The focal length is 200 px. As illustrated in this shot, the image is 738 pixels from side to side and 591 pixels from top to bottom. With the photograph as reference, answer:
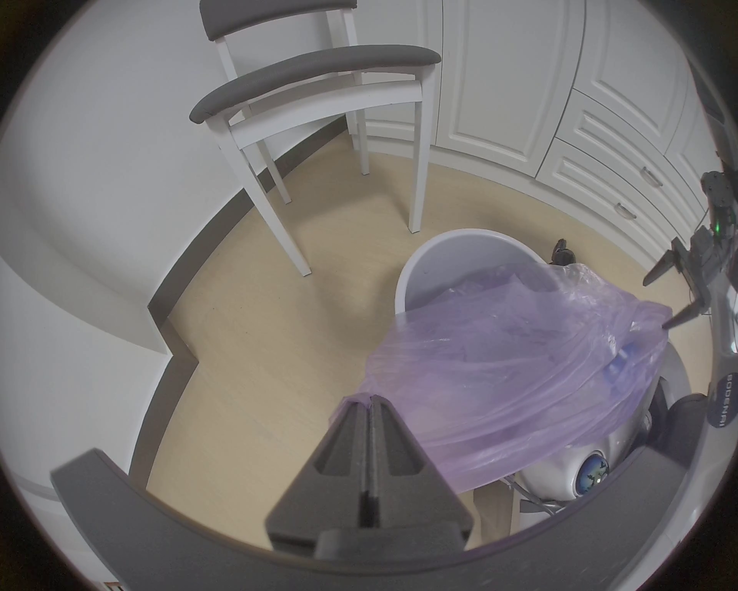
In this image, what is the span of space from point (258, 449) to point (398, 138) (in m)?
1.119

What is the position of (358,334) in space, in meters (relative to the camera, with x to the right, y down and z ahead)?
(-0.023, 0.087, 0.450)

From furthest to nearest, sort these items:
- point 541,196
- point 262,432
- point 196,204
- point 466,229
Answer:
point 541,196, point 196,204, point 262,432, point 466,229

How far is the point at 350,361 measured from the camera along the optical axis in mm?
425

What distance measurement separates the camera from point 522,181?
1.889 feet

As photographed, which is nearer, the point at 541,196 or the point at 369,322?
the point at 369,322

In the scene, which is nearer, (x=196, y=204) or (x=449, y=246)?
(x=449, y=246)

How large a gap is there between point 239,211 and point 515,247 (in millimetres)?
880

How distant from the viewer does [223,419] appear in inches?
14.95

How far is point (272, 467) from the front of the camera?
0.327m

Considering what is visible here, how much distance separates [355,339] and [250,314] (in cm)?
30.7

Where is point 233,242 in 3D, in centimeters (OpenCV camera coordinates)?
(-49.9, -19.7, 64.1)

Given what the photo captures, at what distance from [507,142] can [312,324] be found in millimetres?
859

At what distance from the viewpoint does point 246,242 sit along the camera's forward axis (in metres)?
0.629

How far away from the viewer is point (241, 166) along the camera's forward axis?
0.805 ft

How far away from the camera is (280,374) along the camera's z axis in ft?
1.391

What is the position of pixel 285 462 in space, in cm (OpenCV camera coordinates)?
(-18.1, 36.0, 33.3)

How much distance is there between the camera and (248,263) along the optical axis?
58.5 centimetres

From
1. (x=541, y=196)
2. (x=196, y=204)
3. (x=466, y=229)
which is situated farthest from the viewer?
(x=541, y=196)

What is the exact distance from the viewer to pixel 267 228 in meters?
0.646

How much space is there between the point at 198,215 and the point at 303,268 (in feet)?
1.549

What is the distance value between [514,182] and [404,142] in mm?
476
